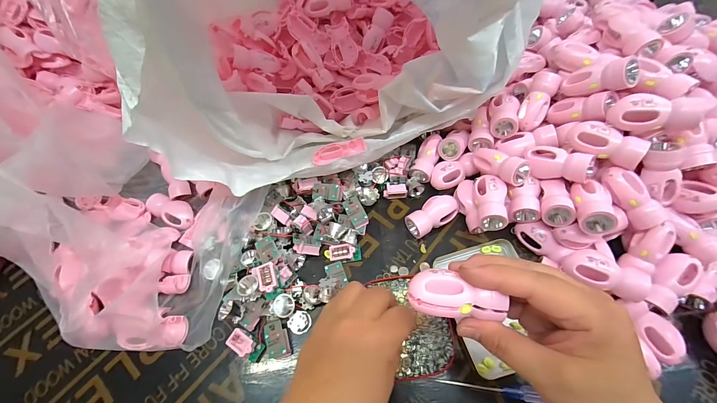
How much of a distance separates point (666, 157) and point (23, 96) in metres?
0.74

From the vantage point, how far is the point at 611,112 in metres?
0.31

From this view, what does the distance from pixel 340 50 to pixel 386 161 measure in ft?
0.56

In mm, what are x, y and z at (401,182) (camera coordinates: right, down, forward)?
(56, -25, 392)

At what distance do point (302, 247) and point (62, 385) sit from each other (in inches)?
10.87

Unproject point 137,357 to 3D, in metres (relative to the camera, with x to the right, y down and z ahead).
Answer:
(-0.233, 0.164, 0.321)

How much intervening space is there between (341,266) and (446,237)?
133mm

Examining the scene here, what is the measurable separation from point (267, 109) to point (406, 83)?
181 millimetres

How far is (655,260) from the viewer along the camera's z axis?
30.8cm

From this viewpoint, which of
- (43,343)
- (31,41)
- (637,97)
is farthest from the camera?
(31,41)

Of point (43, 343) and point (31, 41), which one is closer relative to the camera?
point (43, 343)

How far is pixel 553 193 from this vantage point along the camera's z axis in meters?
0.33

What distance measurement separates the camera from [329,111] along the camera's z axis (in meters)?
0.41

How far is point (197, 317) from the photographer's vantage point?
336 mm

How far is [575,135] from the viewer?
1.049ft

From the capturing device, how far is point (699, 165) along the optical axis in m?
0.30

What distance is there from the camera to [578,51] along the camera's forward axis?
0.35 metres

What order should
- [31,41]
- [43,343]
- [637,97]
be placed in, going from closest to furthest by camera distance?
1. [637,97]
2. [43,343]
3. [31,41]

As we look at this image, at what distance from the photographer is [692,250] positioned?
312 millimetres

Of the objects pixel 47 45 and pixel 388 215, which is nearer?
pixel 388 215

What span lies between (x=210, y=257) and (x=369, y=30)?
36.4 centimetres

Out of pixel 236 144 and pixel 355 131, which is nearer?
pixel 236 144

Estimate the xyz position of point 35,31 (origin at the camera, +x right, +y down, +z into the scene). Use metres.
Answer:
(-0.477, -0.250, 0.449)
